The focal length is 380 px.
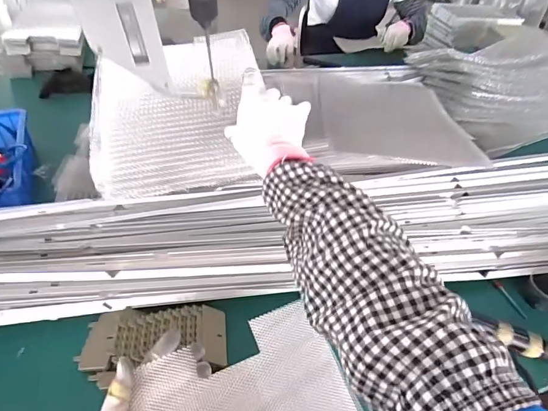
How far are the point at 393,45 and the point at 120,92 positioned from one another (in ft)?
3.323

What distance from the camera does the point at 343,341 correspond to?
0.941ft

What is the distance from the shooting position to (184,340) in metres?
0.523

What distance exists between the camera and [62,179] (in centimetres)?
69.4

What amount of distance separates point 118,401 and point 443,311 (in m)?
0.348

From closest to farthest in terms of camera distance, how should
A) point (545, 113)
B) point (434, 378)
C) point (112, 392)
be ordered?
point (434, 378)
point (112, 392)
point (545, 113)

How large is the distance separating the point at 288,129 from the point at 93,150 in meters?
0.267

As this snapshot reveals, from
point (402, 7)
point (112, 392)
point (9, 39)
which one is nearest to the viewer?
point (112, 392)

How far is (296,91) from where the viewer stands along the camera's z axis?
2.621 ft

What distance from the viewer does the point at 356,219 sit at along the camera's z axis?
338 mm

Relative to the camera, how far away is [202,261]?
0.567m

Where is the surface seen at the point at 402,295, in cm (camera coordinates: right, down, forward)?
(9.7, 6.8, 28.5)

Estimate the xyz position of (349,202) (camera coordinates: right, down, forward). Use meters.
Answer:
(0.072, -0.003, 0.364)

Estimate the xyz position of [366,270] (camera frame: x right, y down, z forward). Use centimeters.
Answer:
(7.6, 5.4, 31.3)

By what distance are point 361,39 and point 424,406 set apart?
1506mm

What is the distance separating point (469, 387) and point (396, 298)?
0.243ft

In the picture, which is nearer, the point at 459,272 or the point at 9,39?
the point at 459,272

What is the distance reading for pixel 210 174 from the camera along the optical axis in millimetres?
576

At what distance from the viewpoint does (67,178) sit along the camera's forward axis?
2.289 ft

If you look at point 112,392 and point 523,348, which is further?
point 523,348

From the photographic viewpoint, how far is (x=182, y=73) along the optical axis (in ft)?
1.961

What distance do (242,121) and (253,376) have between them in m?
0.309

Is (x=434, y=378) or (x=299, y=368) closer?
(x=434, y=378)
